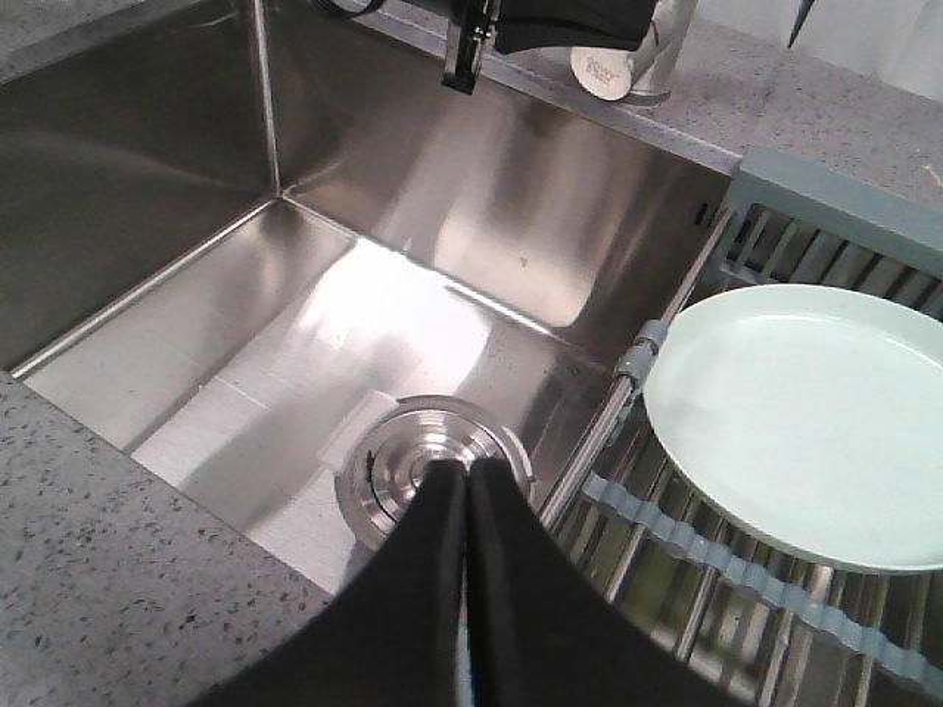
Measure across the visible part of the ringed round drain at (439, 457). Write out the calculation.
Actual span ≈ 13.0 cm
Opposite edges: (336, 491), (512, 434)
Span in the image = √((512 − 336)² + (491 − 434)²) = 185 px
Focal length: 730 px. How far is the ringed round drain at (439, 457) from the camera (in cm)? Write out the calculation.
Distance from the camera = focal length × actual span / span in the image = 730 × 13.0 / 185 = 51.3 cm
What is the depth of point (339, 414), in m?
0.530
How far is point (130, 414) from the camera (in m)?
0.505
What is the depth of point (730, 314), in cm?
42.0
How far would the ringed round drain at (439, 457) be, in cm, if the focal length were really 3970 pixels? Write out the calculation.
Distance from the camera = focal length × actual span / span in the image = 3970 × 13.0 / 185 = 279.0 cm
